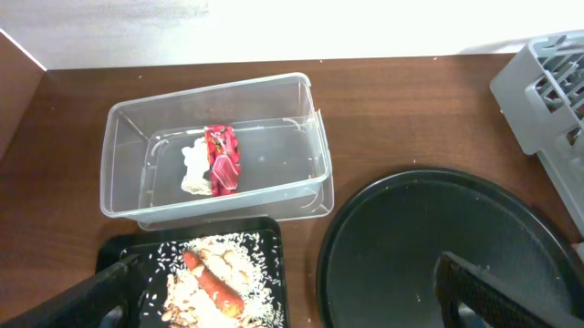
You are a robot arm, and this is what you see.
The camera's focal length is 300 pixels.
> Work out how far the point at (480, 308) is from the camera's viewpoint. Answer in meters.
Maybe 0.074 m.
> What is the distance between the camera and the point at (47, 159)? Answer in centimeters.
55.3 cm, roughly.
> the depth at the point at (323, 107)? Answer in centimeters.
Close to 57.5 cm.
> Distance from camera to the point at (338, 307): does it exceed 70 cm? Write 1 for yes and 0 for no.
0
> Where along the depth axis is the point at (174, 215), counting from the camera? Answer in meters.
0.434 m, roughly.
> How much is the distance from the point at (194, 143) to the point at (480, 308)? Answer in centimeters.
Best guess: 50.2 cm.
